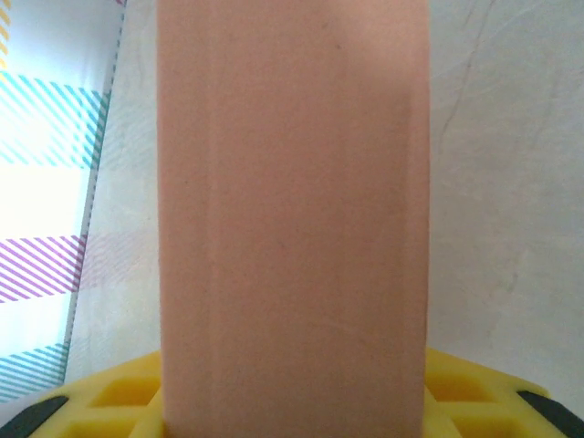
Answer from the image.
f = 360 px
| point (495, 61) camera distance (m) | 0.134 |
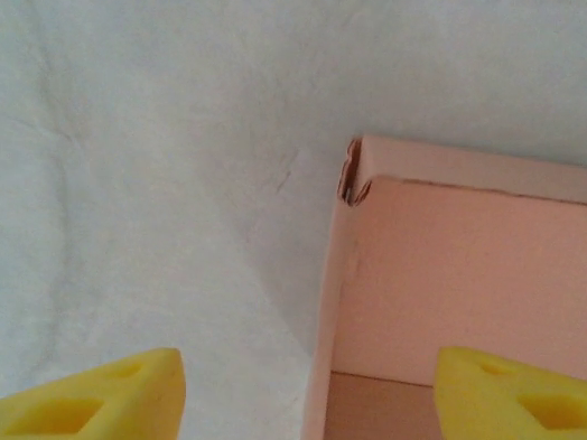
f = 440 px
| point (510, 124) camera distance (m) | 0.125 |
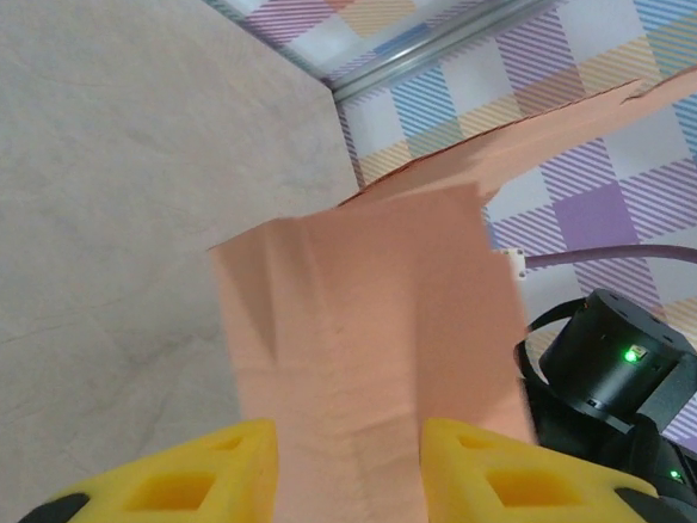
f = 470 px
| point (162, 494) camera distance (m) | 0.070 |
